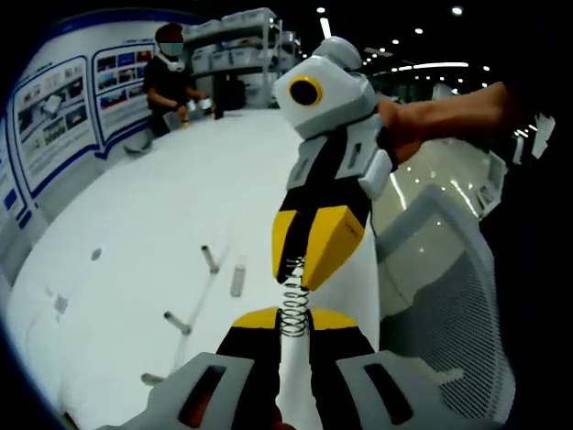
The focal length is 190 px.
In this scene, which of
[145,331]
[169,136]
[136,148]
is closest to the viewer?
[145,331]

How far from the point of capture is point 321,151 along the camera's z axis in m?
0.150

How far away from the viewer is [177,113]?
3.516ft

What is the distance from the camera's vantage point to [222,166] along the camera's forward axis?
1.969 feet

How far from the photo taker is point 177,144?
2.747 ft

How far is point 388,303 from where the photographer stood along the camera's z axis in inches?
11.09

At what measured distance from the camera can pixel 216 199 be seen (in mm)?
455

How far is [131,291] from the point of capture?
24.5cm

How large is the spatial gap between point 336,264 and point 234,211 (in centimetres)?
35.1

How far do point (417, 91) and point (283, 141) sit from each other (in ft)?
21.756

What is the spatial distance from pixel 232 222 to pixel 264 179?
186 mm

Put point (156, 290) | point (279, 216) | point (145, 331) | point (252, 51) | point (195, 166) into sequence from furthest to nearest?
point (252, 51) > point (195, 166) > point (156, 290) > point (145, 331) > point (279, 216)

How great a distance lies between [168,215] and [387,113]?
46.9 centimetres

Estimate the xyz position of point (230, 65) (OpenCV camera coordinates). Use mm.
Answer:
(-701, -1859, 1826)

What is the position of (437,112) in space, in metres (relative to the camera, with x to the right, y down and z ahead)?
(0.182, -0.125, 0.157)

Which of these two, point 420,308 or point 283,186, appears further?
point 283,186

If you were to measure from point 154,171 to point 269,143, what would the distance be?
1.567 feet

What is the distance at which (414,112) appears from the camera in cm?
16.2

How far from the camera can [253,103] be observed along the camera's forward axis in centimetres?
205.5

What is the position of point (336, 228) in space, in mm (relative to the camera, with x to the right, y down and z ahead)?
(26, 7, 98)

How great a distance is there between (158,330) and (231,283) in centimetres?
14.5

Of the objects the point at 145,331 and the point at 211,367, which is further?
the point at 145,331

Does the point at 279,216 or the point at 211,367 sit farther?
the point at 279,216
